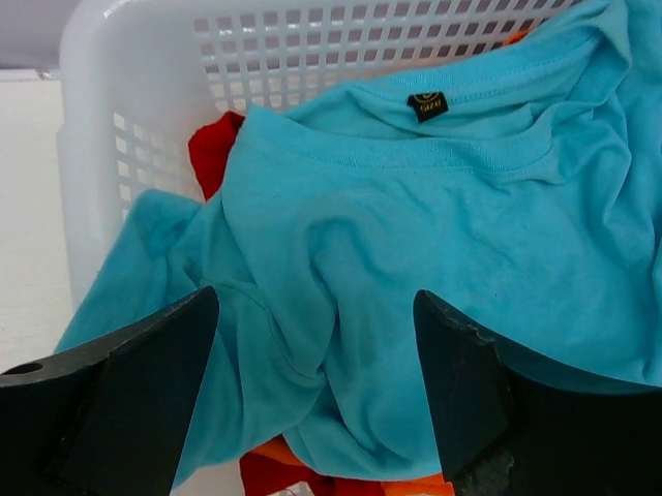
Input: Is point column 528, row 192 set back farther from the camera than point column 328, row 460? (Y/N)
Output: Y
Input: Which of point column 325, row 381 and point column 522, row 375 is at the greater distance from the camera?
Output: Point column 325, row 381
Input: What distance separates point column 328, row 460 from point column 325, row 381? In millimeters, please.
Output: Around 33 mm
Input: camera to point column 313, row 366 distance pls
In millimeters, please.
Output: Around 181 mm
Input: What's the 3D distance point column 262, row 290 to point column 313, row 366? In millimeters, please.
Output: Around 42 mm
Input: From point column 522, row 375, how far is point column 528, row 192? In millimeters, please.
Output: Around 176 mm
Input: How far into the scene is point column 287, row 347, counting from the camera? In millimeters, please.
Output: Around 186 mm
